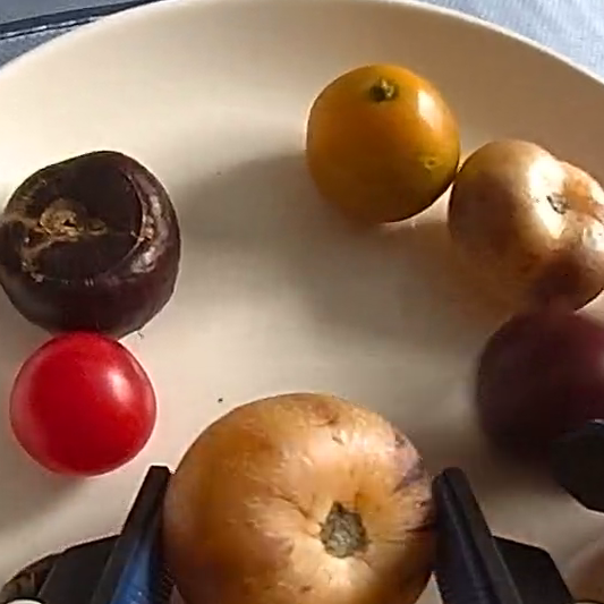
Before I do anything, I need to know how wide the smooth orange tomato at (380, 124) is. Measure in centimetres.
around 4 centimetres
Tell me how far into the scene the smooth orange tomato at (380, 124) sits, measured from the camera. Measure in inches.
around 6 inches
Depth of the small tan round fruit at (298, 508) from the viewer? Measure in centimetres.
around 10 centimetres
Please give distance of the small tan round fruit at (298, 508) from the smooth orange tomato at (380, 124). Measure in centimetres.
around 9 centimetres
